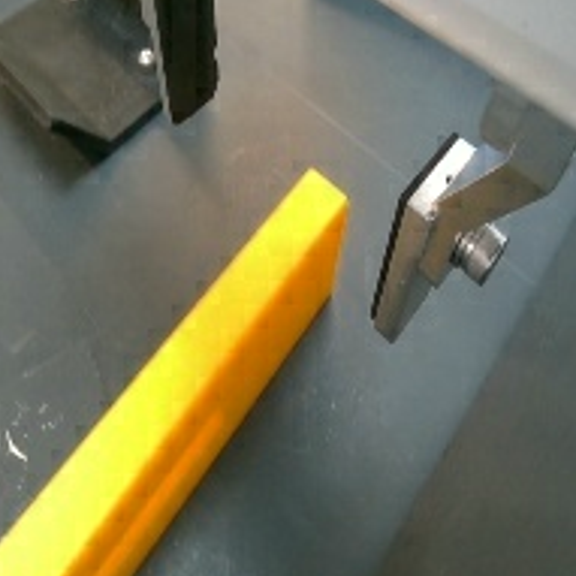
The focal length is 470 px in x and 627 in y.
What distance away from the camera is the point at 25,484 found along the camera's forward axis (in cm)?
18.4

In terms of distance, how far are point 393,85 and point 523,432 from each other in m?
0.181

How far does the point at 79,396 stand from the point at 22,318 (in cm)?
4.5

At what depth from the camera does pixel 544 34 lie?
0.209ft

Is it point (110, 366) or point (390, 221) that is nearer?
point (110, 366)

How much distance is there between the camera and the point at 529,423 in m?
0.178

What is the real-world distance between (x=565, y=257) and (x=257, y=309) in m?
0.160

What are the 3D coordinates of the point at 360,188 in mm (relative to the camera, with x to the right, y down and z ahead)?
(39, -41, 259)

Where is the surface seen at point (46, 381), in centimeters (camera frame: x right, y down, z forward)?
(-10.7, 3.1, 20.3)

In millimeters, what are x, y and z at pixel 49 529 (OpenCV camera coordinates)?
(-68, 52, 130)

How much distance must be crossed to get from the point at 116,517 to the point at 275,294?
0.244ft

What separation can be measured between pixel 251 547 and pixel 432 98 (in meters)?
0.223

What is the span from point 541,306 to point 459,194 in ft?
0.461

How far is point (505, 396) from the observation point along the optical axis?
0.194 metres

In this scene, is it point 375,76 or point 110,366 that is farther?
point 375,76

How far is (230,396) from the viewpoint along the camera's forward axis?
0.173 m

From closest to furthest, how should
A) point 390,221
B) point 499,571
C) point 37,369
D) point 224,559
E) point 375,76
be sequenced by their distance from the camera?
point 499,571 → point 224,559 → point 37,369 → point 390,221 → point 375,76

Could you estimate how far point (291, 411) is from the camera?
204 millimetres

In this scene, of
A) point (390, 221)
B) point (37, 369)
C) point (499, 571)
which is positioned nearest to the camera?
point (499, 571)

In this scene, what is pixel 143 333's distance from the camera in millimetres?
216

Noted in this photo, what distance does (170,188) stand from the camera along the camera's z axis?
0.252 meters

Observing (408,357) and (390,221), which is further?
(390,221)

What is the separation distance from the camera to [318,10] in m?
0.325
